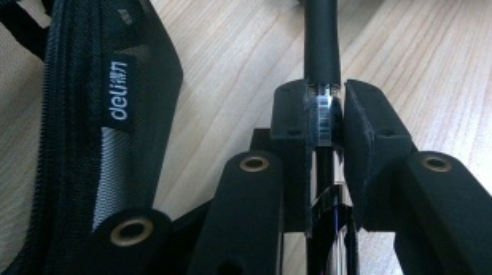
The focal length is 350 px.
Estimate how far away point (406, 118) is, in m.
0.162
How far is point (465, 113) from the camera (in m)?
0.163
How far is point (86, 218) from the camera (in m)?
0.079
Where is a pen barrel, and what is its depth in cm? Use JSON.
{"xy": [322, 48], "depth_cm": 11.0}
